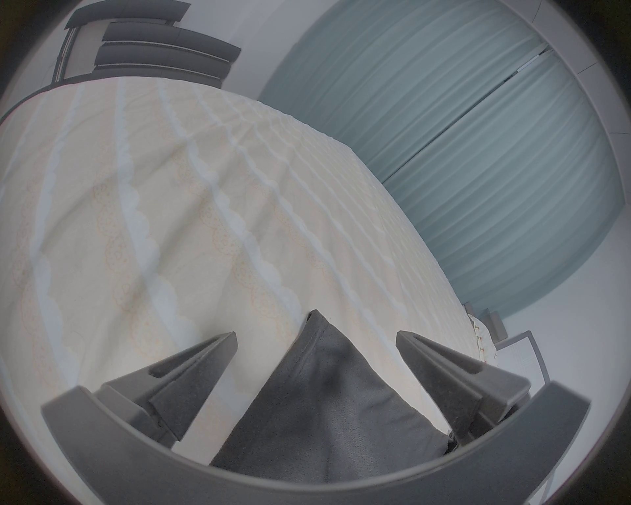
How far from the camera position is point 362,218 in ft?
1.138

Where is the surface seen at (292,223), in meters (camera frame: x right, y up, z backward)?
(-0.025, 0.032, -0.188)

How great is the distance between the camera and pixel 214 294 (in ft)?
0.327

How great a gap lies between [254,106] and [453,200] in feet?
4.411

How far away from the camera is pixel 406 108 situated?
3.011ft

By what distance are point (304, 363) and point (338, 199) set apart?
0.283 metres

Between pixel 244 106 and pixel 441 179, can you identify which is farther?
pixel 441 179

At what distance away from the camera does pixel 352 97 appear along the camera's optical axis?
3.496 ft

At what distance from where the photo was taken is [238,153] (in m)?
0.194

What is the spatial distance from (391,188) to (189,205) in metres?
1.377

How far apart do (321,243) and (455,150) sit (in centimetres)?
138.2

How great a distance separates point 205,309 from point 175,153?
6.22 inches

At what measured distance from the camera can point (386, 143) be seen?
109.8 centimetres

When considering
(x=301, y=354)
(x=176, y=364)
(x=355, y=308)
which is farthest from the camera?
(x=355, y=308)

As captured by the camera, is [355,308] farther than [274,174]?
No

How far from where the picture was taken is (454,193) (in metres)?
0.983

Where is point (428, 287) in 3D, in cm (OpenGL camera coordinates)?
(34.5, -10.7, -45.1)

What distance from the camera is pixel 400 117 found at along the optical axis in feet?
3.173

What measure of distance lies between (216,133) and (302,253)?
8.04 inches

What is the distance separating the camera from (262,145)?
24.7 cm

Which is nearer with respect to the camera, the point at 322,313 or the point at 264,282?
the point at 264,282

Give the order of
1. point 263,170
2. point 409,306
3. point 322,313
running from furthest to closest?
1. point 409,306
2. point 263,170
3. point 322,313

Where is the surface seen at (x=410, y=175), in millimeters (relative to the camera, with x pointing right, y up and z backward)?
(718, 577, -1103)
